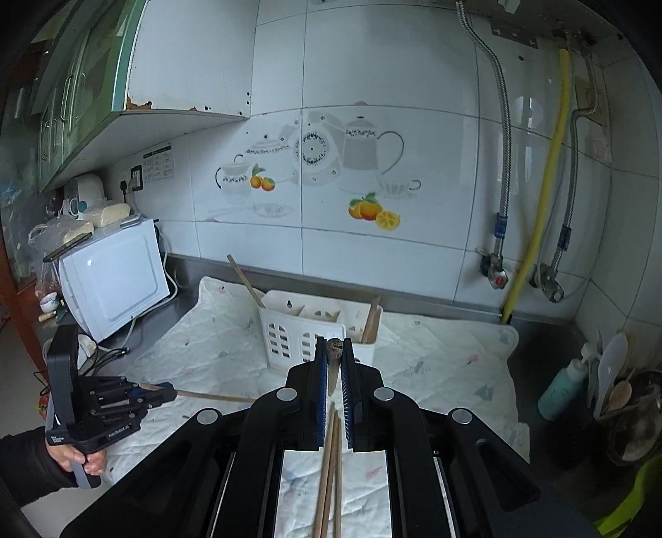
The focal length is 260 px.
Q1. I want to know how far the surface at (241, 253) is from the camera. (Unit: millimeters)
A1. 612

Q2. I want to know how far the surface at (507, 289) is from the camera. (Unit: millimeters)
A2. 426

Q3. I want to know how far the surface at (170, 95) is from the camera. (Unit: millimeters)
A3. 253

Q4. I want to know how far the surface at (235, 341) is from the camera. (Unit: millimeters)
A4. 523

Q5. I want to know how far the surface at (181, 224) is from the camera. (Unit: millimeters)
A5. 646

